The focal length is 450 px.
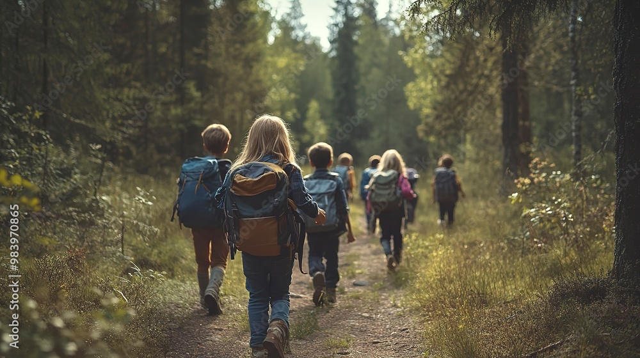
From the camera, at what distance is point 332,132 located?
40.7 m

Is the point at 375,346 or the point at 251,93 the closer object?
the point at 375,346

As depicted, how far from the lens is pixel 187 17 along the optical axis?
16109mm

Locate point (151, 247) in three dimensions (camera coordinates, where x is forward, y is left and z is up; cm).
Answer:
(714, 265, -108)

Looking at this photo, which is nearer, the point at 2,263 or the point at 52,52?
the point at 2,263

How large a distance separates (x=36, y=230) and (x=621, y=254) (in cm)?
667

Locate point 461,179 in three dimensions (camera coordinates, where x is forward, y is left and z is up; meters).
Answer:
(19.64, -6.13, -0.04)

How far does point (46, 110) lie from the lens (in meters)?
7.79

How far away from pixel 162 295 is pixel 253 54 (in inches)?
593

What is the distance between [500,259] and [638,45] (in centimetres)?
342

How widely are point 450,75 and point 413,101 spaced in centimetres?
1162

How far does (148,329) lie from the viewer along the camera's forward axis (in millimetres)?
4090

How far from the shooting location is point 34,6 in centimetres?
733

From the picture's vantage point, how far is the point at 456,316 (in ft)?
15.3

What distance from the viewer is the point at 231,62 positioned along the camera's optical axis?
56.9 ft

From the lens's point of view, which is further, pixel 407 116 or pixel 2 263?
pixel 407 116

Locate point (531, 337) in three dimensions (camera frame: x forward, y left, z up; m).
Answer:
(3.55, -1.65, -1.24)

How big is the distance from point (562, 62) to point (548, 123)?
28.4 ft

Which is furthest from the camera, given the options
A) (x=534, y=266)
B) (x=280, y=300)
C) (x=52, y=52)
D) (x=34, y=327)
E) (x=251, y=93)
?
(x=251, y=93)

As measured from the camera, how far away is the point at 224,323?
5227 mm

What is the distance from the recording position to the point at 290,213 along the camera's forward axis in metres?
3.99

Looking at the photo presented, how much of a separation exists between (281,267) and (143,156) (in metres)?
12.4

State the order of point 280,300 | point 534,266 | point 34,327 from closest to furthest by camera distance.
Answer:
point 34,327, point 280,300, point 534,266
